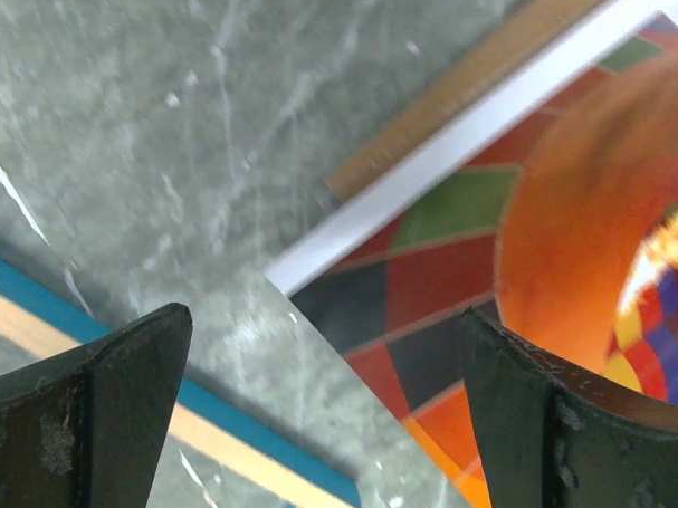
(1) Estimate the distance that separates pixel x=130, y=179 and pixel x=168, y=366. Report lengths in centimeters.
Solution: Around 8.8 cm
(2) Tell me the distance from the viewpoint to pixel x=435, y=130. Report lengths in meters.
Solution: Around 0.193 m
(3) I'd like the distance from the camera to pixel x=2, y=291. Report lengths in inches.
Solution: Around 6.9 in
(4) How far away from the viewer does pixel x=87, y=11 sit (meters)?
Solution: Around 0.166 m
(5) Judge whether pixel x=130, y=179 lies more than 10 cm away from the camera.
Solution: Yep
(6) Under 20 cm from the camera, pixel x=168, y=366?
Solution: Yep
